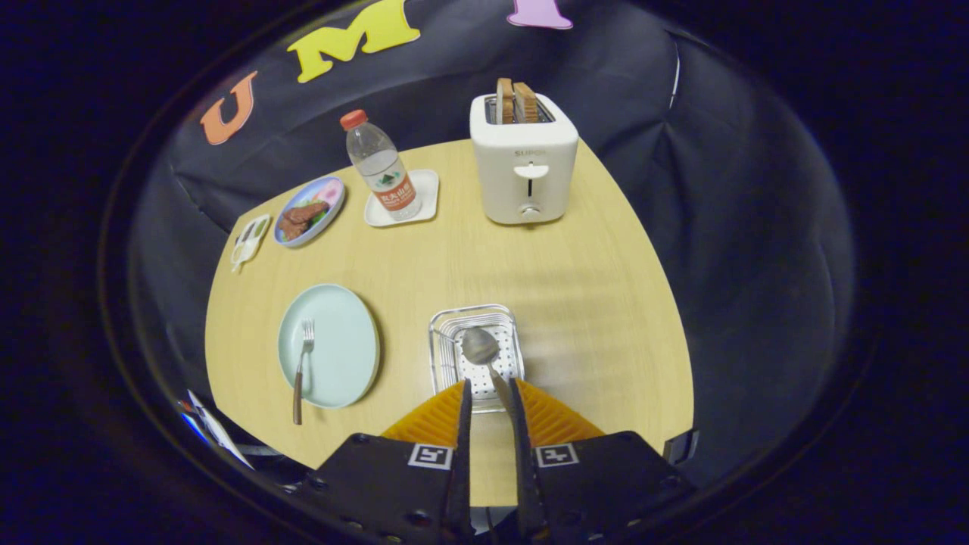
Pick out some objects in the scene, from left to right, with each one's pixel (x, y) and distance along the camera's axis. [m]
- brown fried meat: [300, 214]; 0.375 m
- blue oval plate: [331, 189]; 0.428 m
- light green plate: [342, 364]; 0.270 m
- plastic water bottle: [372, 152]; 0.235 m
- small white tray: [425, 182]; 0.421 m
- bread slice: [504, 114]; 0.245 m
- white toaster: [525, 170]; 0.238 m
- bread slice: [525, 100]; 0.221 m

